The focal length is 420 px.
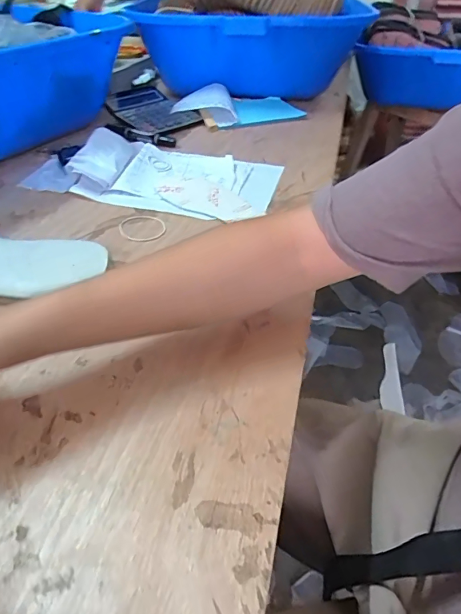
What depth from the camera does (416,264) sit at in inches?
11.65

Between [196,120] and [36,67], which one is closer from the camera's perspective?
[36,67]

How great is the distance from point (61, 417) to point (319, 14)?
77.8 cm

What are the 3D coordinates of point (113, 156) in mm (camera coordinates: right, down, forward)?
(-171, -222, 589)

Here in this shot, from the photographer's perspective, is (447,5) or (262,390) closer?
(262,390)

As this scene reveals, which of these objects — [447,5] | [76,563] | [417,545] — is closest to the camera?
[76,563]

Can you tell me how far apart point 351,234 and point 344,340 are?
1.021 meters

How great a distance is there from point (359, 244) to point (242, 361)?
13.0cm

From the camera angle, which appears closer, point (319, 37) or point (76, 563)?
point (76, 563)

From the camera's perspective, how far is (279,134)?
736 millimetres

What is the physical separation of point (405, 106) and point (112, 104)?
3.075ft

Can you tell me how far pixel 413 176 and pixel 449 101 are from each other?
125.0 centimetres

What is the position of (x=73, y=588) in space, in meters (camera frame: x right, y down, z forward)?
(-0.082, 0.145, 0.232)

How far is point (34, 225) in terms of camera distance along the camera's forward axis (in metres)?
0.488

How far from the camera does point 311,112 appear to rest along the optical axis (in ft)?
2.660

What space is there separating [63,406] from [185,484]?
108 millimetres

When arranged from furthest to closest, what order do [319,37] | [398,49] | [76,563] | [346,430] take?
[398,49] → [319,37] → [346,430] → [76,563]

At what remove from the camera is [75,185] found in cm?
54.1

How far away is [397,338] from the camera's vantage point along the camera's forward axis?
1248 millimetres

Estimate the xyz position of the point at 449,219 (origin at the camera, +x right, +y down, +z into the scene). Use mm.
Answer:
(137, -56, 264)

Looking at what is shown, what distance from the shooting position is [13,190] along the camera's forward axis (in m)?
0.552

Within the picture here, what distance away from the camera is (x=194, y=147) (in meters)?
0.677

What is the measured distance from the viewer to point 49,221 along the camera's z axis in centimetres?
49.7
